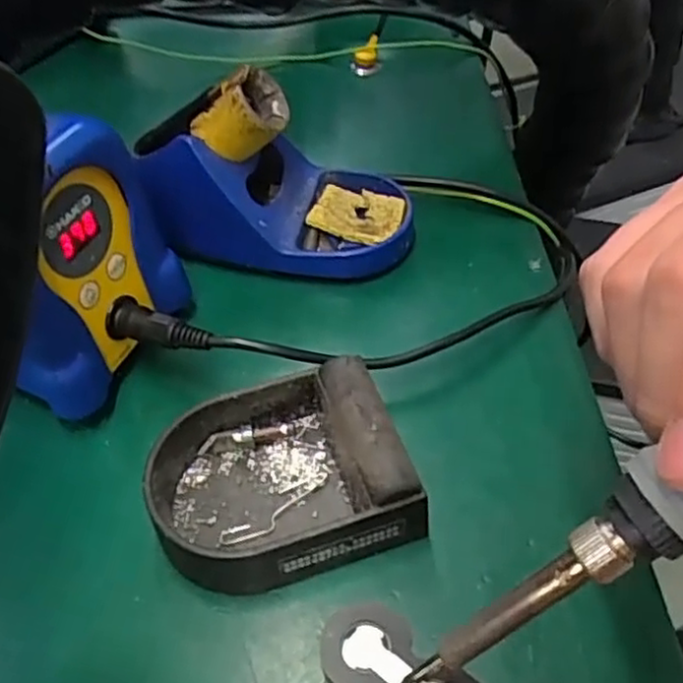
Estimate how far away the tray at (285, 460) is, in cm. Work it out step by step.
Endpoints: (152, 526), (401, 440)
Real span ≈ 10.5 cm
Span in pixels = √((401 − 152)² + (526 − 440)²) = 263 px
Focal length ≈ 710 px
Depth = focal length × real span / span in pixels = 710 × 10.5 / 263 = 28.3 cm
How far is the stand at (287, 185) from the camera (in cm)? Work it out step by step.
Endpoints: (148, 199), (410, 199)
Real span ≈ 13.9 cm
Span in pixels = 410 − 148 = 262 px
Depth = focal length × real span / span in pixels = 710 × 13.9 / 262 = 37.7 cm
